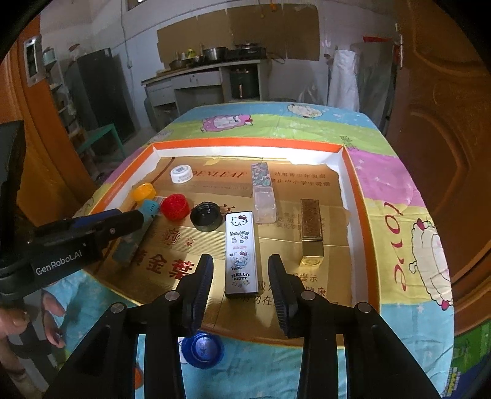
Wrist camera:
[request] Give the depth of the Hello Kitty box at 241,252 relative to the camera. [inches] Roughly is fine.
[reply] Roughly 6 inches from the viewpoint.
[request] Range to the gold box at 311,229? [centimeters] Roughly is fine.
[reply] 15 centimeters, roughly.
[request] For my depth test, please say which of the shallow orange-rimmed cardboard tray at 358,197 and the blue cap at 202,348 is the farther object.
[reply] The shallow orange-rimmed cardboard tray is the farther one.
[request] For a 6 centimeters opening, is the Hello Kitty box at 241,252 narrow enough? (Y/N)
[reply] Y
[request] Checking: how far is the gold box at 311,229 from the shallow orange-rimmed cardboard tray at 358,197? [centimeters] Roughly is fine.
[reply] Looks like 6 centimeters.
